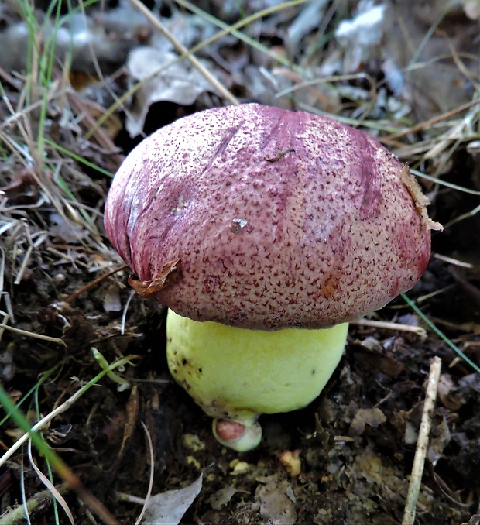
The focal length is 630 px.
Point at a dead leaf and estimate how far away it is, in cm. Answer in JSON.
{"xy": [161, 83], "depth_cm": 25.4}
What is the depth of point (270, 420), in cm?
18.6
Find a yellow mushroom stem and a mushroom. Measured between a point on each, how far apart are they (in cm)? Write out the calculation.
Yellow mushroom stem: pixel (250, 371), depth ≈ 16.5 cm
Mushroom: pixel (265, 250), depth ≈ 13.5 cm
Gap in the image plane ≈ 3.1 cm
Depth gap = 16.5 - 13.5 = 3.0 cm
Straight-line distance = √(gap in the image plane² + depth gap²) = √(3.1² + 3.0²) = 4.3 cm
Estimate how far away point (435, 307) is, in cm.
21.9
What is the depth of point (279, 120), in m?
0.151
